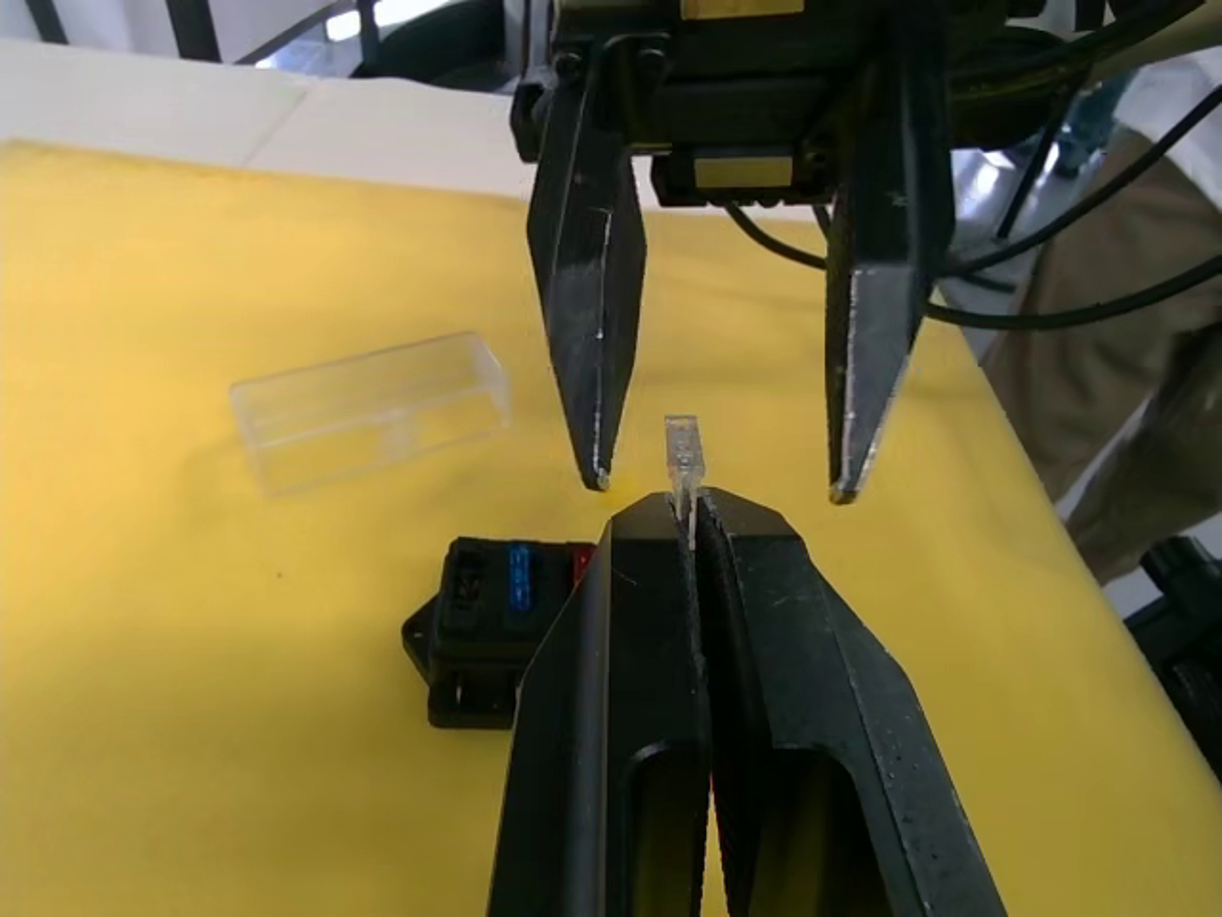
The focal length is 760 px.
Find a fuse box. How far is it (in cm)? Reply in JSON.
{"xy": [485, 621], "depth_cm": 19.7}
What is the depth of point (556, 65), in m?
0.125
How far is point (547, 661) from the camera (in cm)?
6.8
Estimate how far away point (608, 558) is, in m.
0.074
